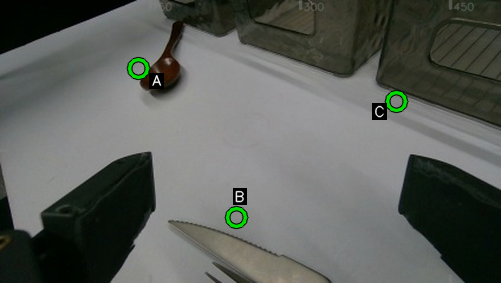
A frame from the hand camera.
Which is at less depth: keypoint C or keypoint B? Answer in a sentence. Keypoint B is closer.
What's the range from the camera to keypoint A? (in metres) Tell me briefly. About 0.309 m.
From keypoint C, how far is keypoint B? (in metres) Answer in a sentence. I get 0.150 m.
